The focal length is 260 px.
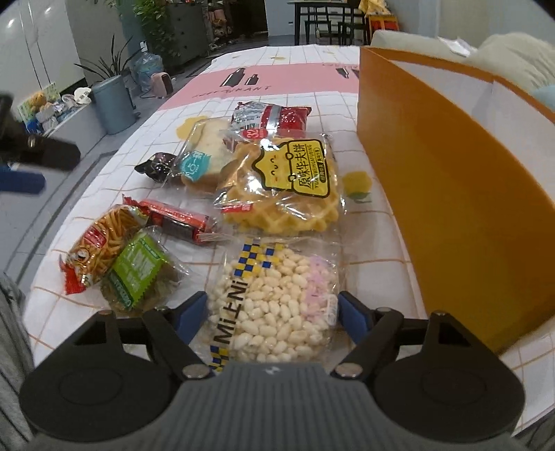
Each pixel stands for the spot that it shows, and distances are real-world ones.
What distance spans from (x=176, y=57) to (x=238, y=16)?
2799mm

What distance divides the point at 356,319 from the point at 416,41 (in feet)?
4.084

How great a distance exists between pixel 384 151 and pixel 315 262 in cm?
13.8

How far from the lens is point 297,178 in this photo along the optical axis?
171 millimetres

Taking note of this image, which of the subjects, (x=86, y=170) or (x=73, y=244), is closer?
(x=73, y=244)

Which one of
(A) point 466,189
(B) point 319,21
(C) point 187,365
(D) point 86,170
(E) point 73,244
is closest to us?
(C) point 187,365

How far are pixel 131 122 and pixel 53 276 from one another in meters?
1.746

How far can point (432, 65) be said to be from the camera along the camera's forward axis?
217 millimetres

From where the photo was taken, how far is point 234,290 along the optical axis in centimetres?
12.8

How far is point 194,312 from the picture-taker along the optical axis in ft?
0.361

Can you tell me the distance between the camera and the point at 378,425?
0.037m

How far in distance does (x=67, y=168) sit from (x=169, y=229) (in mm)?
101

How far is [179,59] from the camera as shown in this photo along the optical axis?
2330 millimetres

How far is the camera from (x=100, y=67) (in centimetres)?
144.3

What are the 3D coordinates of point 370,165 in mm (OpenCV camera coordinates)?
(101, -72, 253)

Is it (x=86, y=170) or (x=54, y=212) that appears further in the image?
(x=86, y=170)

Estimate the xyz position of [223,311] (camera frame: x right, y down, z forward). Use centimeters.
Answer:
(-2.5, 3.8, 12.2)

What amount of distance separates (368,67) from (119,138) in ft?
5.602

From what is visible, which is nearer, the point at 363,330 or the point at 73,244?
the point at 363,330

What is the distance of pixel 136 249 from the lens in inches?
6.73

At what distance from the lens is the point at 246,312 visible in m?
0.121

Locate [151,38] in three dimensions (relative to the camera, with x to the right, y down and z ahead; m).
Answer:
(-1.334, -2.132, 1.995)

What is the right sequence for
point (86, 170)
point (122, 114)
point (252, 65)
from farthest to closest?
1. point (122, 114)
2. point (86, 170)
3. point (252, 65)
